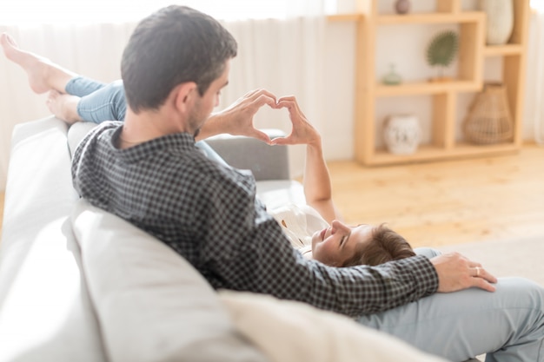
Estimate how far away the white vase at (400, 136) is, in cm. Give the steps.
Edges: (402, 114), (402, 154)
Real size ≈ 25.2 cm
Size in pixels = 154 - 114 = 40 px
Focal length ≈ 660 px
Depth = focal length * real size / size in pixels = 660 * 25.2 / 40 = 415.8 cm
